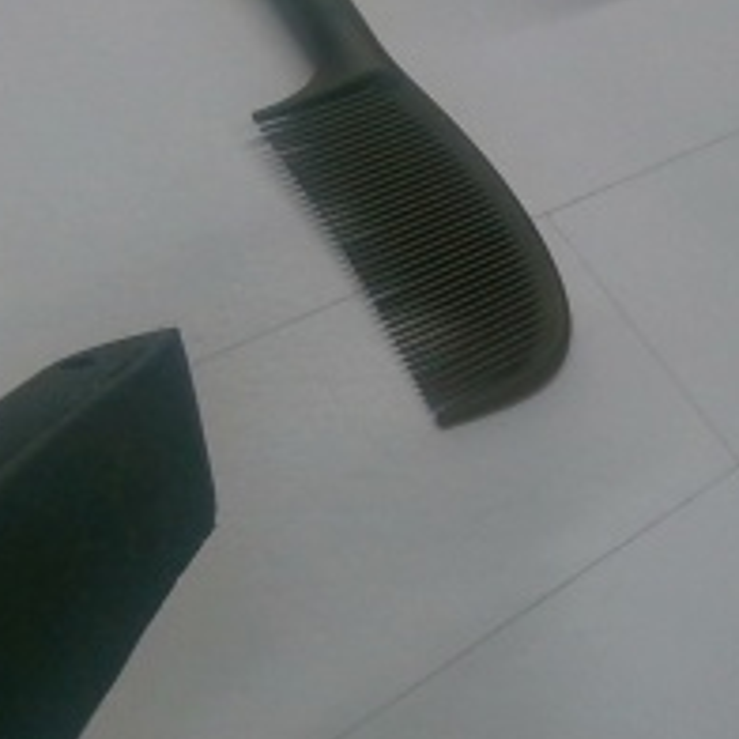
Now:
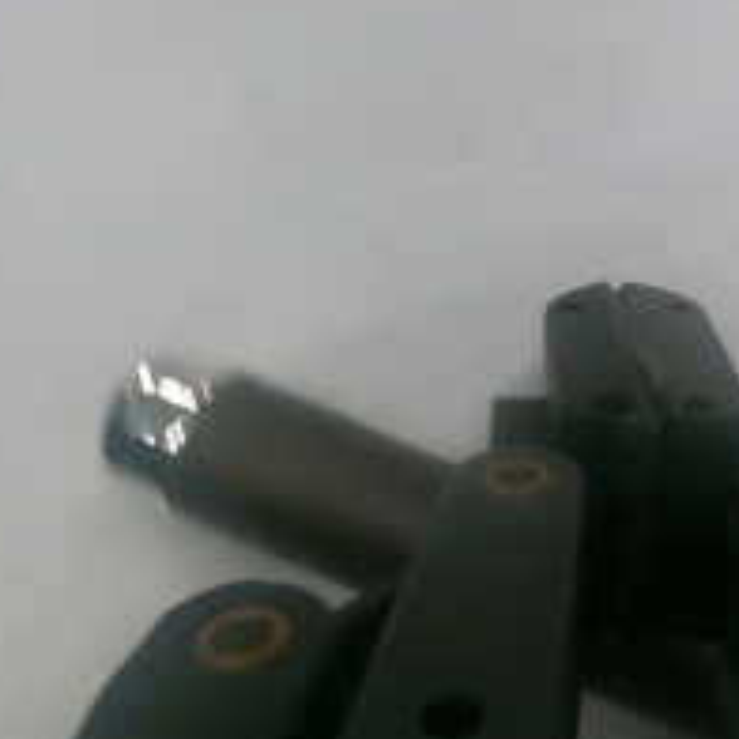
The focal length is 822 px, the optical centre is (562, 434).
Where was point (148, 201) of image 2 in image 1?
out of view
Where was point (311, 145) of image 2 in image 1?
out of view
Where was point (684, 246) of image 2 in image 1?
out of view
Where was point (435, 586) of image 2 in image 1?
on the gripper
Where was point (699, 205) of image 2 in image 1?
out of view
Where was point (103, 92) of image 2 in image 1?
out of view
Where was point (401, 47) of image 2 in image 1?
out of view
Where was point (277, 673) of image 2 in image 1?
on the gripper
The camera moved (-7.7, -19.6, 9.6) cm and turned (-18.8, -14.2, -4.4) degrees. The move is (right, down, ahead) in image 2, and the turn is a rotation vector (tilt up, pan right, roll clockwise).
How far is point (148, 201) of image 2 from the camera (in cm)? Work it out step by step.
Match in image 1: out of view, so can't triangulate
Estimated depth ~ 11.1 cm
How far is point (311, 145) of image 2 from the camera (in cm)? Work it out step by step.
Match in image 1: out of view, so can't triangulate
Estimated depth ~ 11.2 cm
